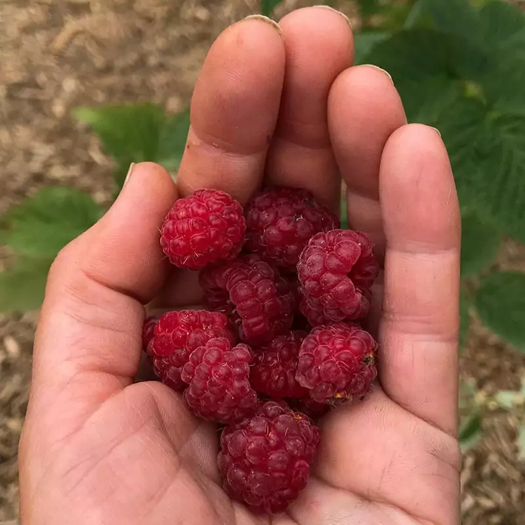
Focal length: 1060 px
Input: Camera-to-raspberry at <268, 457> range? (in cm)
Output: 19.4 centimeters.
Input: How far is the spot at <490, 67> from me, looking through this camera? (in cm)
Output: 23.1 centimeters.
Input: What's the camera's distance to the spot at <289, 386>? (in cm)
Output: 20.5 centimeters.
Input: What distance is the spot at <350, 445> from the camera at? (in cm)
Output: 20.4 centimeters.
Input: Is the spot at <189, 447> at less than 30 centimeters from the camera?
Output: Yes.
Input: Any idea how far the spot at <189, 447> is from the raspberry at <268, 457>? (in cm)
Output: 1.8 centimeters.
Input: Not the pixel distance, the real one: how far is the spot at <490, 67> from the spot at <350, 445>? (in cm)
Output: 8.9 centimeters.
